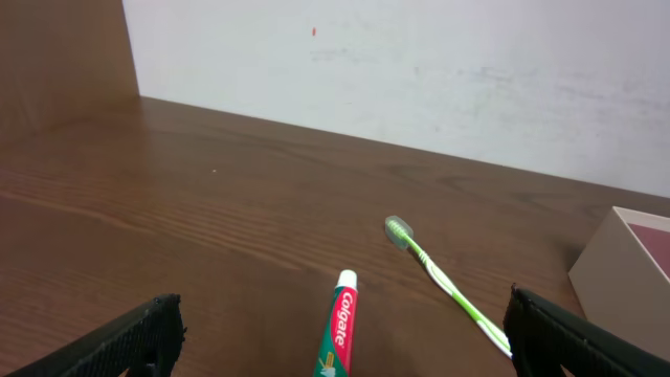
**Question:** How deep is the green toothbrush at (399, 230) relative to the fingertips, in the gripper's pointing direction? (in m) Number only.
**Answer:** 0.239

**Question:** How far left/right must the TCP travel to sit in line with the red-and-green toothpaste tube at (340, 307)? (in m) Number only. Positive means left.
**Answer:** -0.003

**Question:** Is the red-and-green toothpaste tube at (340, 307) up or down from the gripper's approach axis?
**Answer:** down

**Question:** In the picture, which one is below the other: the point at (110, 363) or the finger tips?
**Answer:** the point at (110, 363)

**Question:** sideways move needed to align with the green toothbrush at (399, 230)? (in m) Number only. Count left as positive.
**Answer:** -0.066

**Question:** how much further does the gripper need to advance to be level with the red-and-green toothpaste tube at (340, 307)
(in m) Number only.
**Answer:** 0.133

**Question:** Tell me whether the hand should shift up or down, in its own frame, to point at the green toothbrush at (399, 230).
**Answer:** down

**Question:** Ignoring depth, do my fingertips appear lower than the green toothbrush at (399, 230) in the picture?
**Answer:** yes

